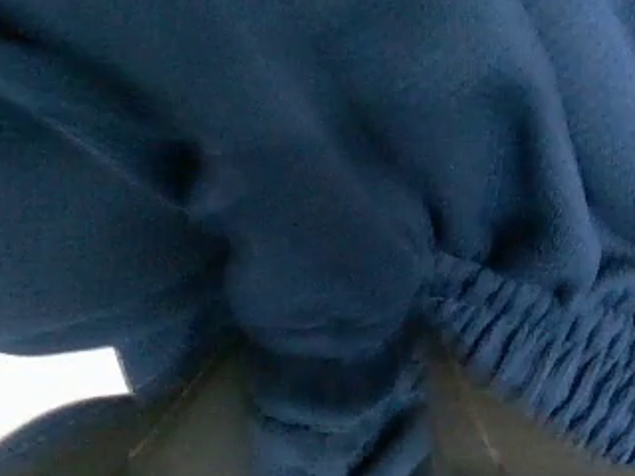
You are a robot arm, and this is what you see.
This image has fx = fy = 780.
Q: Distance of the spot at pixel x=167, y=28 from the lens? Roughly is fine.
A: 106 mm
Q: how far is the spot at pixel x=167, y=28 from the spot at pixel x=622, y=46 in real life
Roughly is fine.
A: 68 mm
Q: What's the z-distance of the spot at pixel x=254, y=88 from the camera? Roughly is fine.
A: 111 mm
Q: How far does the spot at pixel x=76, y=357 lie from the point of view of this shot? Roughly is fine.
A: 157 mm
